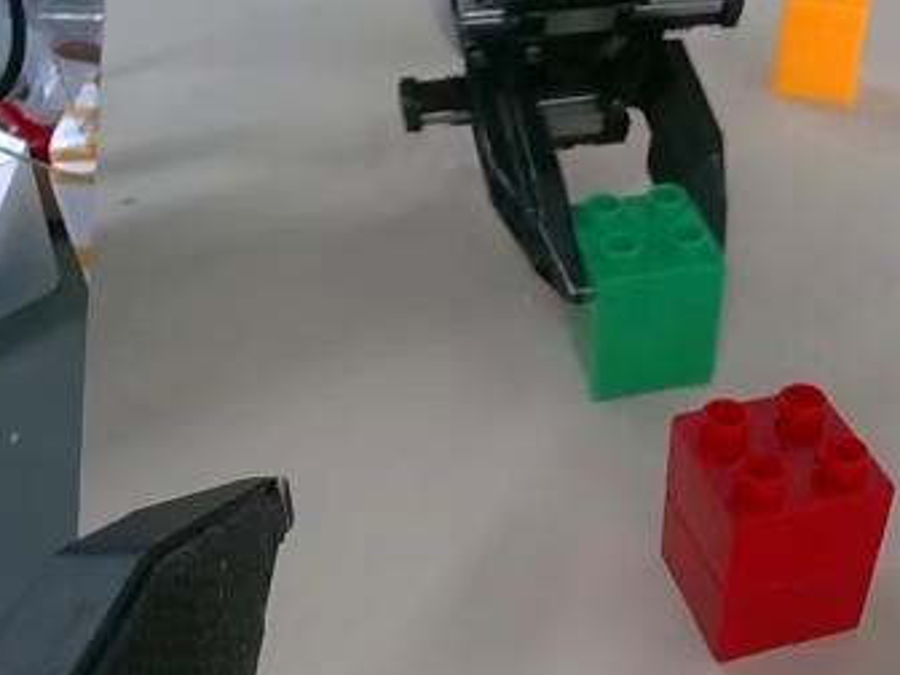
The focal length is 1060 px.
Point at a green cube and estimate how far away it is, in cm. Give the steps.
Position in the image: (649, 325)
Endpoints: (649, 194), (649, 392)
Span in pixels = 392 − 194 = 198 px
Real span ≈ 4.9 cm
Distance from the camera = focal length × real span / span in pixels = 1060 × 4.9 / 198 = 26.2 cm
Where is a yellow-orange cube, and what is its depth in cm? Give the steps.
Position in the image: (826, 22)
Endpoints: (782, 29), (865, 41)
Span in pixels = √((865 − 782)² + (41 − 29)²) = 84 px
Real span ≈ 3.1 cm
Distance from the camera = focal length × real span / span in pixels = 1060 × 3.1 / 84 = 39.1 cm
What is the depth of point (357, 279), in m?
0.308
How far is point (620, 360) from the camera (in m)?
0.261
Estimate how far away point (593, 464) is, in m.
0.248
